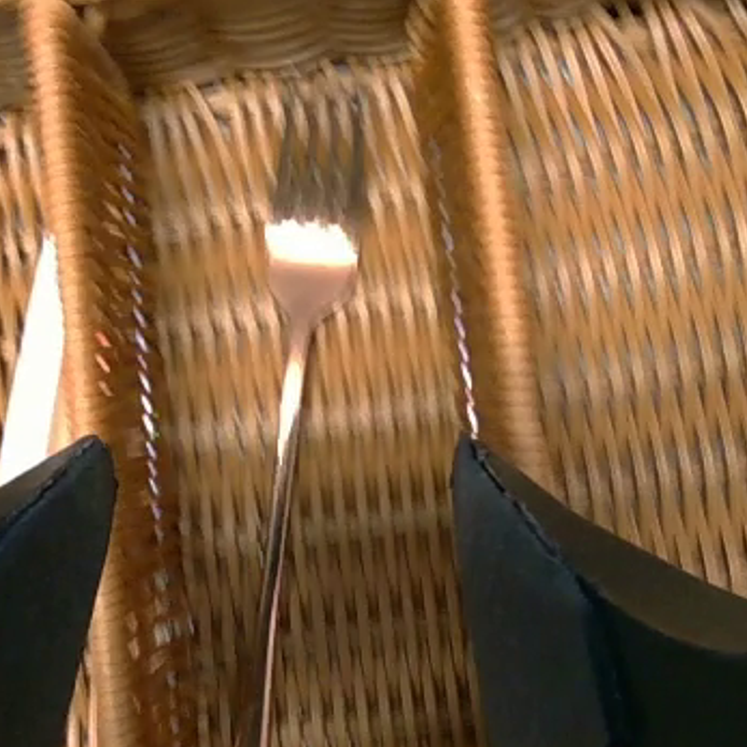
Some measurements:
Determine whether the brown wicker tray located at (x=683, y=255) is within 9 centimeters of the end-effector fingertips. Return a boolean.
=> false
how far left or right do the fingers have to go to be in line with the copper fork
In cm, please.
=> right 0.6 centimeters
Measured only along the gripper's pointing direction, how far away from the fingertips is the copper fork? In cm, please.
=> 10.0 centimeters
